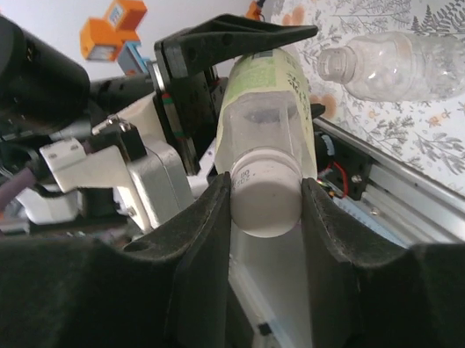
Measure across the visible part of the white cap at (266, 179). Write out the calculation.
True size: about 3.8 cm
Endpoints: (266, 148), (266, 236)
Size in the image = 236 - 148 = 88 px
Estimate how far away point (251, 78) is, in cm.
19.7
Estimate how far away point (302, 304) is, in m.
0.656
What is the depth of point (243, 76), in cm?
20.6
